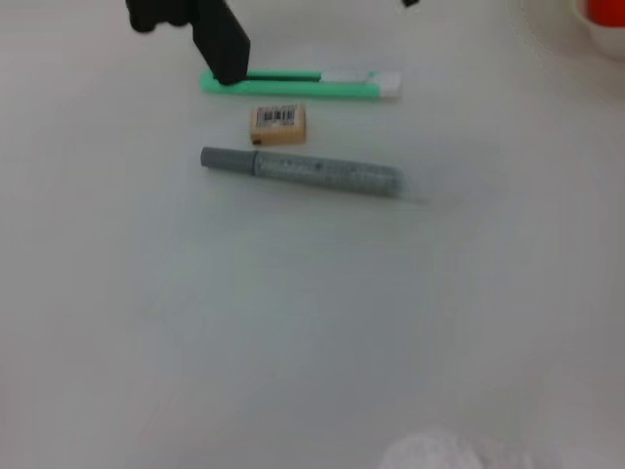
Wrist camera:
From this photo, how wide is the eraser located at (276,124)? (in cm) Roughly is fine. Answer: 3cm
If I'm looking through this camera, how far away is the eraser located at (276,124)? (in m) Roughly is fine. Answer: 0.34m
